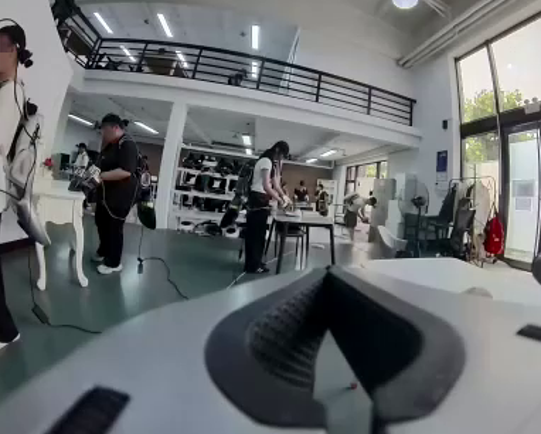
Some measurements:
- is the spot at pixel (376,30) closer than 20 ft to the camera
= yes
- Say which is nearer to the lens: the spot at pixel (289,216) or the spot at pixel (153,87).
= spot at pixel (289,216)
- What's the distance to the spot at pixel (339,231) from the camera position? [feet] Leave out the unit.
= 19.0
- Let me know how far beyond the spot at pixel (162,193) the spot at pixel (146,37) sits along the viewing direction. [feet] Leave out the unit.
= 4.0
